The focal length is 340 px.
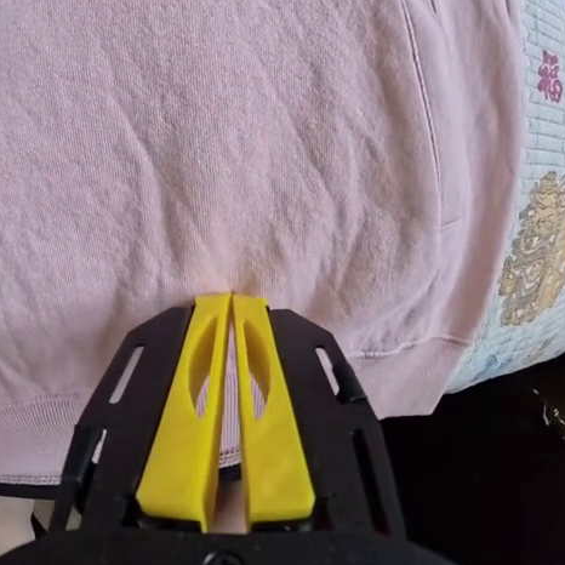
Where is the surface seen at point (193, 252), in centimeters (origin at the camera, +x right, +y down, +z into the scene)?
(-3.6, -1.3, 13.7)

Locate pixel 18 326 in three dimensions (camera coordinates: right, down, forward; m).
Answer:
(-0.116, 0.018, 0.121)

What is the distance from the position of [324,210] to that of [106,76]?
0.11 meters

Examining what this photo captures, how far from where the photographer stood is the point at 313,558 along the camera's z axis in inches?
1.72

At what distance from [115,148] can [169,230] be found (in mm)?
39

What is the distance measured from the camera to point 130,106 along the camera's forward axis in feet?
0.36

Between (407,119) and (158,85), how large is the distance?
109 millimetres

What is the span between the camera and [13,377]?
12.7 cm

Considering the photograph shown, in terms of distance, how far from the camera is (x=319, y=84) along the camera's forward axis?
0.431ft

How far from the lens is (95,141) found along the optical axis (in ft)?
0.36

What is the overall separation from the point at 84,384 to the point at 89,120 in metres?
0.12

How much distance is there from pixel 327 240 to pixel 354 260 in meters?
0.02

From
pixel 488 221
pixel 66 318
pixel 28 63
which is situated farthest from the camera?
pixel 488 221

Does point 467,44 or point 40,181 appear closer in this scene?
point 40,181

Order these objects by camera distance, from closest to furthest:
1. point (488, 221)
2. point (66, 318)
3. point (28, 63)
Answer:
1. point (28, 63)
2. point (66, 318)
3. point (488, 221)

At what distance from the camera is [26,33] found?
0.275ft

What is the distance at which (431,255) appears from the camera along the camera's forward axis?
0.18m

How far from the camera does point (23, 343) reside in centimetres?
12.4

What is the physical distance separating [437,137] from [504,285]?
175 millimetres

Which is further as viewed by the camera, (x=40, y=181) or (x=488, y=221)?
(x=488, y=221)

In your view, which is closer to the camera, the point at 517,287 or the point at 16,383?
the point at 16,383

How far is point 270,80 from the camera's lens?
0.12m

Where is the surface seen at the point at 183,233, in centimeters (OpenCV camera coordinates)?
(-3.9, -2.0, 13.3)
